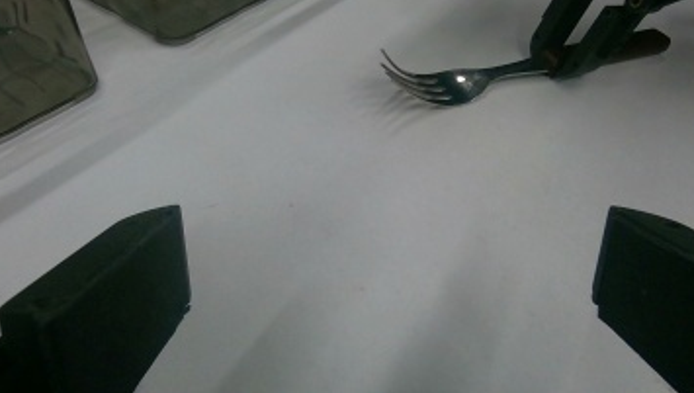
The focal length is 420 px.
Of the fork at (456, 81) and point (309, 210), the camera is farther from the fork at (456, 81).
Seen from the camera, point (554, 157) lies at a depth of 18.7 cm.
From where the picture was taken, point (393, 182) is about 16.6 cm away.
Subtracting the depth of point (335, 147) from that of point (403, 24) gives 6.6 cm.
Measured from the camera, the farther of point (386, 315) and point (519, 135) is point (519, 135).
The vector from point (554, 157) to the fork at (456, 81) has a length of 5.8 cm.
